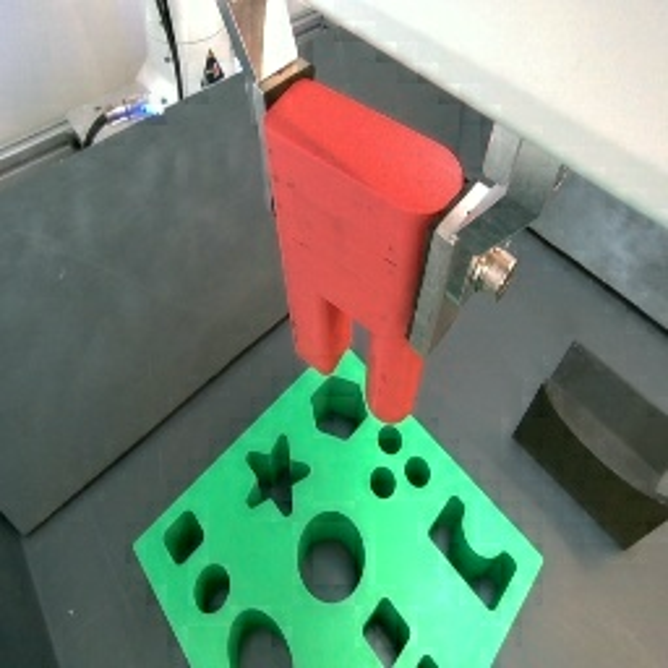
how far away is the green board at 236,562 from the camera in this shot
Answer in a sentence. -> Relative to the camera, the green board at 236,562 sits at a depth of 31.9 cm.
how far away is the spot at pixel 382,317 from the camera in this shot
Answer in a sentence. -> Relative to the camera, the spot at pixel 382,317 sits at a depth of 14.8 cm.
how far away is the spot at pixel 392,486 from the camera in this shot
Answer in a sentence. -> Relative to the camera, the spot at pixel 392,486 sits at a depth of 36.2 cm.
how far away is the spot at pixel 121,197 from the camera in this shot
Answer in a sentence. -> Relative to the camera, the spot at pixel 121,197 sits at a depth of 39.6 cm.
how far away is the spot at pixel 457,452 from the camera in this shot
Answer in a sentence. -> Relative to the camera, the spot at pixel 457,452 sits at a depth of 42.2 cm.
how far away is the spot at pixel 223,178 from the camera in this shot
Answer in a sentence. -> Relative to the camera, the spot at pixel 223,178 sits at a depth of 44.6 cm.
